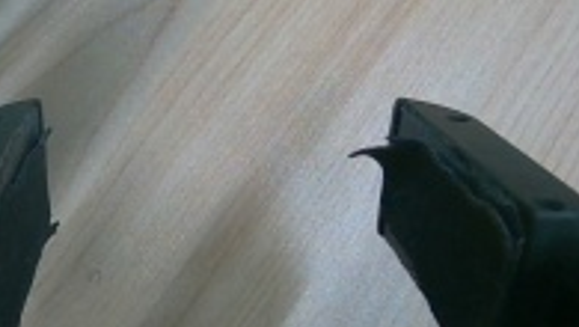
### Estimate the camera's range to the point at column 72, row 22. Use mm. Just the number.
125

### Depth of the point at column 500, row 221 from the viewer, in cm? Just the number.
8.0

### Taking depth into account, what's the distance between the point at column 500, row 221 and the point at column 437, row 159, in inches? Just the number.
0.6

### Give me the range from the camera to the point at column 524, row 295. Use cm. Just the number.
7.9

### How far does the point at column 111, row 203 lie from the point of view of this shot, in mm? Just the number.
119

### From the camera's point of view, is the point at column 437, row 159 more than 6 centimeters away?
yes

